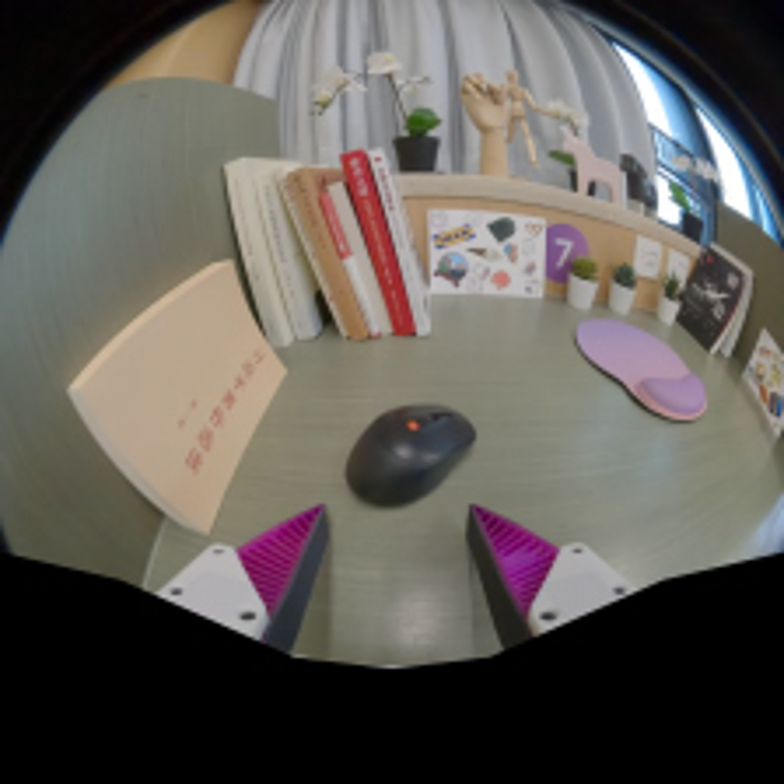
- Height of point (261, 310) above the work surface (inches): 2.4
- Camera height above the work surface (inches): 7.8
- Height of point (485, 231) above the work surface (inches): 4.5
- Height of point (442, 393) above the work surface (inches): 0.0
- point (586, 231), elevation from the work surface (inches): 5.5
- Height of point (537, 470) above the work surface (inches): 0.0
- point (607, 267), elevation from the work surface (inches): 2.9
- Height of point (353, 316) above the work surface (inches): 1.4
